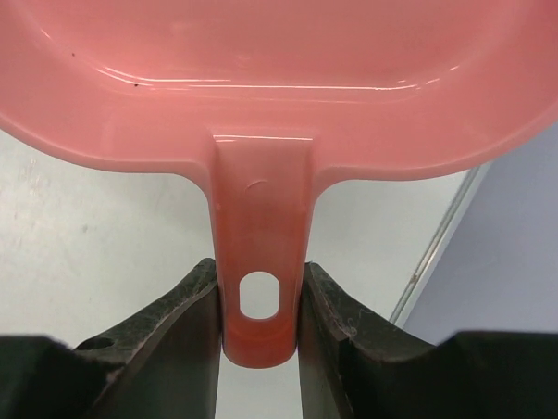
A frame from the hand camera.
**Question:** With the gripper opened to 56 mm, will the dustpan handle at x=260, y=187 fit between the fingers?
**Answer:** Yes

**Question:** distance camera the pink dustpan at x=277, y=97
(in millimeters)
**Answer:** Looks like 105 mm.

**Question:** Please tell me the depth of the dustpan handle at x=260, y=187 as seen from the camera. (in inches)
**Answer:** Looks like 3.8 in.

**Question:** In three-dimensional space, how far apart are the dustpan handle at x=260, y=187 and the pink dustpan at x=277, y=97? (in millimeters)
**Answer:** Looks like 26 mm.

